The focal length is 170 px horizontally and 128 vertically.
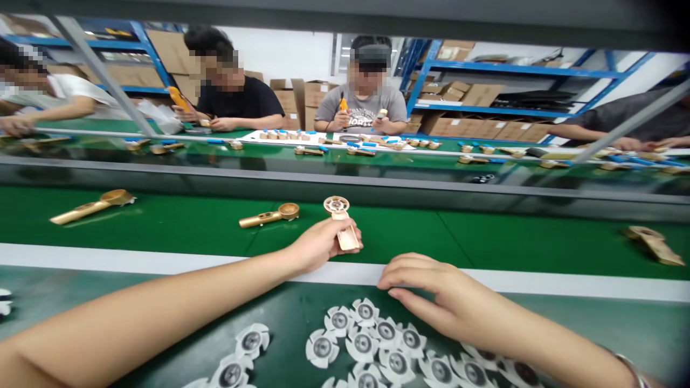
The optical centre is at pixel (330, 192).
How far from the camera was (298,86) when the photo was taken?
1786 mm

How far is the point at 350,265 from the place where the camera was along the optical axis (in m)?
0.270

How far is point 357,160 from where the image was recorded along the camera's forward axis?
3.548ft

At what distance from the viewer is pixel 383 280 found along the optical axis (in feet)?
0.665

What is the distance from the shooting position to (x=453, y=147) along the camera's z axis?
85.6cm

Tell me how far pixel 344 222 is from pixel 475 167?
32.86 inches

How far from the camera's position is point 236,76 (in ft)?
2.927

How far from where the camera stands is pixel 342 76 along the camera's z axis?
2062 mm

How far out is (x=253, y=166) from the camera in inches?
51.29

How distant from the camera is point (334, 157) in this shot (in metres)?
1.118

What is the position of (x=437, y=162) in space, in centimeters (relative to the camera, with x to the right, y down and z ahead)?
(50.8, -18.8, 79.2)

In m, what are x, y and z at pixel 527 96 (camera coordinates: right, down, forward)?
(2.169, -1.391, 1.823)

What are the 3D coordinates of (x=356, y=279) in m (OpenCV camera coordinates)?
(0.041, 0.180, 0.262)
